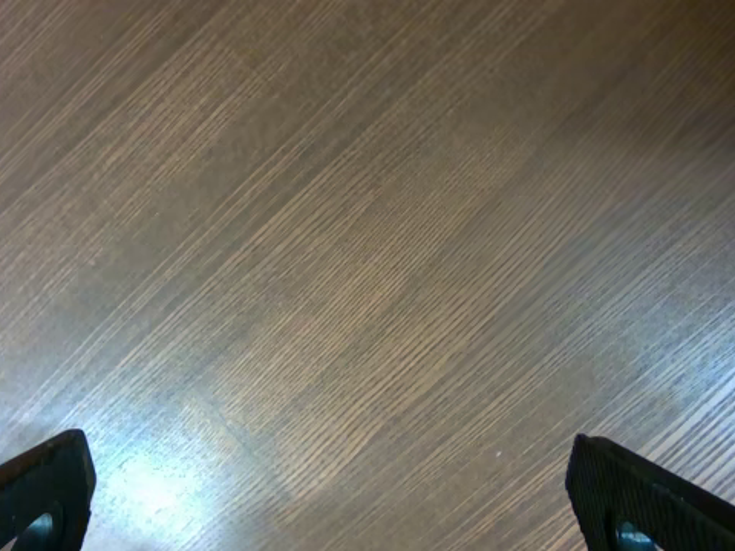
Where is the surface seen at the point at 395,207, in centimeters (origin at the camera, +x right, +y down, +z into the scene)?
(1.7, -4.1, 30.3)

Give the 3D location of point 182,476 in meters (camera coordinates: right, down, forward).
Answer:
(-0.117, 0.128, 0.309)

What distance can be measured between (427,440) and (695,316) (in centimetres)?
17.3

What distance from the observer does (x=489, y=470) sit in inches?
11.96

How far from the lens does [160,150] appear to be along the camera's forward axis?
306mm

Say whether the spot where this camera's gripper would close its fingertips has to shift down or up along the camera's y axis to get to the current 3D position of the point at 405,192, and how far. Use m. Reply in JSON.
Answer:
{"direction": "up", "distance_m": 0.085}

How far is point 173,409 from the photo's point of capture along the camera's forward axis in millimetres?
309

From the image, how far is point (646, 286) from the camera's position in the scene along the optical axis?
0.30 meters

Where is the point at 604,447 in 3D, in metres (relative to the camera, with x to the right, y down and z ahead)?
(0.041, 0.030, 0.088)

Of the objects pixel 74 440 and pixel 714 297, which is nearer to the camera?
pixel 74 440

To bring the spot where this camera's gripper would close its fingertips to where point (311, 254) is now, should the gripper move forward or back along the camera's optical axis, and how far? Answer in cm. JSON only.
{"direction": "forward", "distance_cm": 21.0}

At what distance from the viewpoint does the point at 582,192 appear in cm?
29.9

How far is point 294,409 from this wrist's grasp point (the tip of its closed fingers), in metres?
0.22

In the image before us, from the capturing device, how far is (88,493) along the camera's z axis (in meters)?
0.09

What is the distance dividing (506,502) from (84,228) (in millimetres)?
313

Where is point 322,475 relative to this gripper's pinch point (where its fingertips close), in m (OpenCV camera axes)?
(-0.023, 0.089, 0.212)

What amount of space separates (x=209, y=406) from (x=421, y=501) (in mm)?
144

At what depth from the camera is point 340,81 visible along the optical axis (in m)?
0.30

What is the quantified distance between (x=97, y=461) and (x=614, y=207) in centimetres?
35.8

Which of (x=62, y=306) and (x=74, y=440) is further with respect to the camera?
(x=62, y=306)

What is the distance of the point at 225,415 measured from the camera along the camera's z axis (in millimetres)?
308

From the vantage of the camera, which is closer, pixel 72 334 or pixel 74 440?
pixel 74 440

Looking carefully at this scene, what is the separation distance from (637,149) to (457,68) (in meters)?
0.12

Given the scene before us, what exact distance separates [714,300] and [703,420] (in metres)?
0.07

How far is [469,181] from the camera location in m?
0.30
